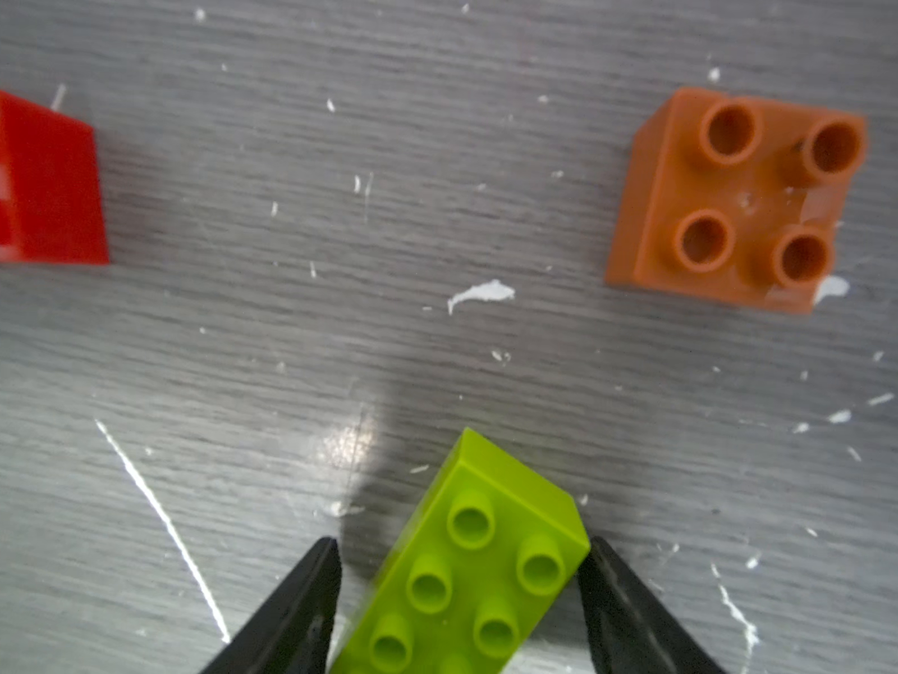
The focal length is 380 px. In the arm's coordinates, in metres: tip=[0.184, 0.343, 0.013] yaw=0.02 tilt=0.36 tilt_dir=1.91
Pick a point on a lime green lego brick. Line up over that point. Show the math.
Lime green lego brick: pixel (491, 549)
Spot straight below the gripper: (468, 555)
Gap right in the image ≈ 0.006 m
Gap up in the image ≈ 0.013 m
Image right, in the arm's axes = (cos(yaw), sin(yaw)) = (cos(0.02), sin(0.02)) = (1.000, 0.020)
Image up, in the arm's axes = (-sin(yaw), cos(yaw)) = (-0.020, 1.000)
Move = gap right × image right + gap up × image up = 0.006 × (1.000, 0.020) + 0.013 × (-0.020, 1.000) = (0.006, 0.013) m
Goal = tip + move = (0.184, 0.343) + (0.006, 0.013) = (0.190, 0.356) m
Length of the move = √(0.006² + 0.013²) = 0.014 m
Already lined up (within 0.02 m)? 0.014 < 0.02, so yes
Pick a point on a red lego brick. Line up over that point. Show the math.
Red lego brick: pixel (23, 188)
Spot straight below the gripper: (468, 555)
Gap right in the image ≈ -0.091 m
Gap up in the image ≈ 0.080 m
Image right, in the arm's axes = (cos(yaw), sin(yaw)) = (cos(0.02), sin(0.02)) = (1.000, 0.020)
Image up, in the arm's axes = (-sin(yaw), cos(yaw)) = (-0.020, 1.000)
Move = gap right × image right + gap up × image up = -0.091 × (1.000, 0.020) + 0.080 × (-0.020, 1.000) = (-0.093, 0.078) m
Goal = tip + move = (0.184, 0.343) + (-0.093, 0.078) = (0.091, 0.421) m
Length of the move = √((-0.093)² + 0.078²) = 0.121 m
Already lined up (within 0.02 m)? 0.121 ≥ 0.02, so no
